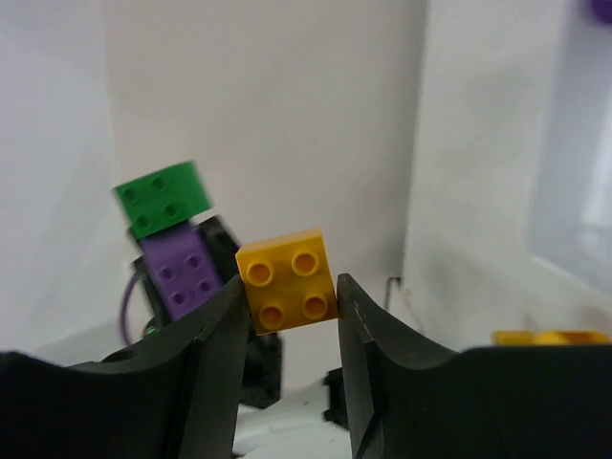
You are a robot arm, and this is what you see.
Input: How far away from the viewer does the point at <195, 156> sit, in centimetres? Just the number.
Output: 69.9
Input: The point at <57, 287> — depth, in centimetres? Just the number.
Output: 79.8
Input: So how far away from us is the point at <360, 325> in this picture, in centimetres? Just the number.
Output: 9.1
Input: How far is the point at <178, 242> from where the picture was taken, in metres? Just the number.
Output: 0.231
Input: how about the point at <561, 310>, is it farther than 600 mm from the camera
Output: no
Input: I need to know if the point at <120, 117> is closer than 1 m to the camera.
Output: yes
